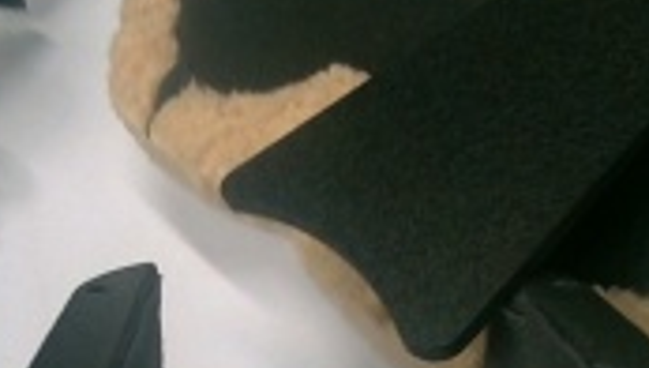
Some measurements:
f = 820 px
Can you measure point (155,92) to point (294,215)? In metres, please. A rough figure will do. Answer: Around 0.08 metres.
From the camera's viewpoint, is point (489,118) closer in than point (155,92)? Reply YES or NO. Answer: YES
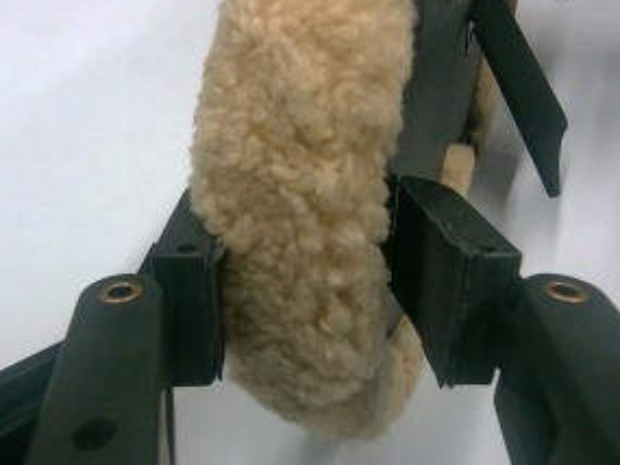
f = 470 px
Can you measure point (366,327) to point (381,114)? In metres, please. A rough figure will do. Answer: Around 0.04 metres.
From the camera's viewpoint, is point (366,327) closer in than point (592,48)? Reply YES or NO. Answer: YES
